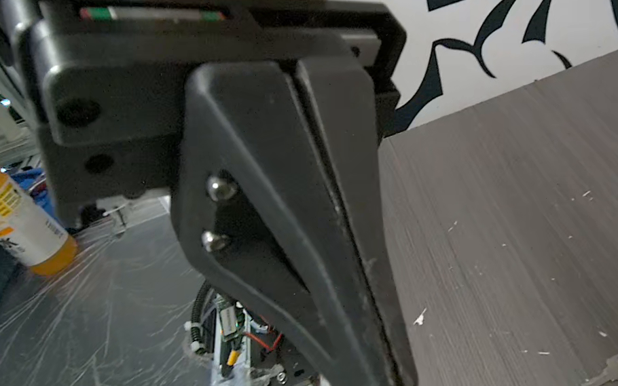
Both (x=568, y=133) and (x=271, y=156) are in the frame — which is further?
(x=568, y=133)

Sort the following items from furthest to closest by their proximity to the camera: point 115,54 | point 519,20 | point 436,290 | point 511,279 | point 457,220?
1. point 519,20
2. point 457,220
3. point 436,290
4. point 511,279
5. point 115,54

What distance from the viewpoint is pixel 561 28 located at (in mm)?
701

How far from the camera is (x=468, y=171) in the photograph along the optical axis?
1.940 feet

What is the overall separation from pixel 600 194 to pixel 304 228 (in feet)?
1.655

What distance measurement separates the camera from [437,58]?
0.721 metres

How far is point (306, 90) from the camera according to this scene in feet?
0.404

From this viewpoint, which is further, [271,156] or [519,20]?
[519,20]

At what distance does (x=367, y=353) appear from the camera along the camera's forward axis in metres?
0.104

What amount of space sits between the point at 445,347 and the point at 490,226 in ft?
0.512

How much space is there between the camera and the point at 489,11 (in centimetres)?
68.4

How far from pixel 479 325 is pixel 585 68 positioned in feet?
1.531

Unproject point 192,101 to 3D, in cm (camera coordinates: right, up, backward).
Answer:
(-2.6, 2.0, -11.9)

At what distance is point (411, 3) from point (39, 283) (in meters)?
0.661

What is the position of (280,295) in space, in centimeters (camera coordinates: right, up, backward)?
(-0.7, -2.7, -13.3)

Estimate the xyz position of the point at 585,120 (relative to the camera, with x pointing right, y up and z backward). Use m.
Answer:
(0.384, 0.096, -0.575)

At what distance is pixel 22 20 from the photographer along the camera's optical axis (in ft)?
0.375

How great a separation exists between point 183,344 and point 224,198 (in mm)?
474

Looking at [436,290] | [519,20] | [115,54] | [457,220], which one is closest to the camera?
[115,54]

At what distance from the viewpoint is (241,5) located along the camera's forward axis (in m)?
0.136

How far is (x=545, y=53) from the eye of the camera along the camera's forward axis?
72.4cm

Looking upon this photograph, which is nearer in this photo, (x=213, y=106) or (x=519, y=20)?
(x=213, y=106)

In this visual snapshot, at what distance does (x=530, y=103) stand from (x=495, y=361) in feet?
1.324
